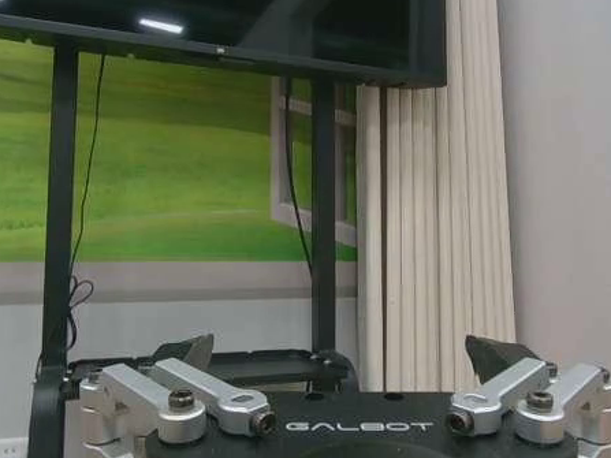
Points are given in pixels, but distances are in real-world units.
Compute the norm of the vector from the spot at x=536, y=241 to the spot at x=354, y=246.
16 in
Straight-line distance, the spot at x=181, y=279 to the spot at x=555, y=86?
36 in
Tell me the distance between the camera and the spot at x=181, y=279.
45 in
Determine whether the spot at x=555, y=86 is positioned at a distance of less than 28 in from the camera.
nope
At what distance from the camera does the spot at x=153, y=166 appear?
45 in
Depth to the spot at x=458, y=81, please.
48 in
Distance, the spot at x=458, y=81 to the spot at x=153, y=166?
28 in
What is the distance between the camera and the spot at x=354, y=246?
50 in
